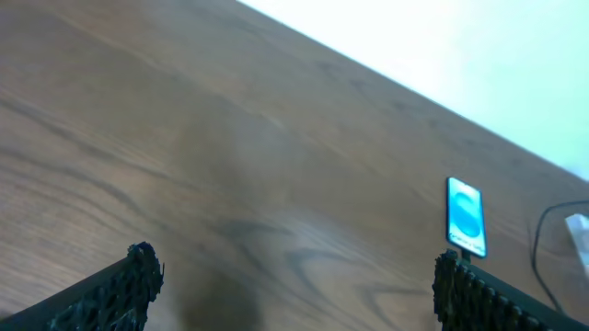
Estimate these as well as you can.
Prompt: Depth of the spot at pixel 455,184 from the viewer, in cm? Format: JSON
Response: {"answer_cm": 59.6}

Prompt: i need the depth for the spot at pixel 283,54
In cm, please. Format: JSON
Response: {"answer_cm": 66.3}

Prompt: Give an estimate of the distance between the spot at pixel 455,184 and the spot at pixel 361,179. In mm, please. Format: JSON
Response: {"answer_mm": 219}

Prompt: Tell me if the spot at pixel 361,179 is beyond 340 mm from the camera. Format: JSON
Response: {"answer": true}

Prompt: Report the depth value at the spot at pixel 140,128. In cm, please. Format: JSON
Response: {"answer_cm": 43.1}

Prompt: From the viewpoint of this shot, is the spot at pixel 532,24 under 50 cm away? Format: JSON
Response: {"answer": false}

